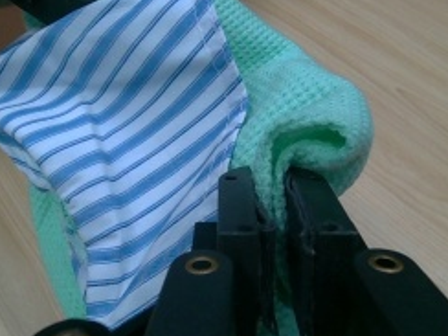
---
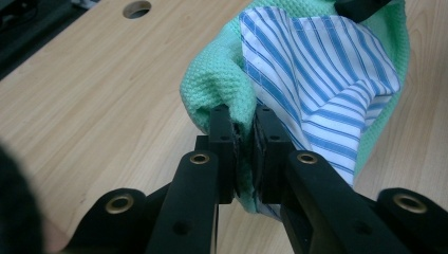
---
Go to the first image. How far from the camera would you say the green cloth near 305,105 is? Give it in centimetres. 9.6
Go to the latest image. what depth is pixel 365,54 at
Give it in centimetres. 12.6
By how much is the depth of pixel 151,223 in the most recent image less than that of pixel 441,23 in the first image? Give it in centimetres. 30.6
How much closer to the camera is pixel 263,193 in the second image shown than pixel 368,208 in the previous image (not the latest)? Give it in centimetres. 17.0
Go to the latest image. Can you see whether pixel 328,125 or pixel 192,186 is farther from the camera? pixel 328,125
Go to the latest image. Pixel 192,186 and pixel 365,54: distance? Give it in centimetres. 12.1
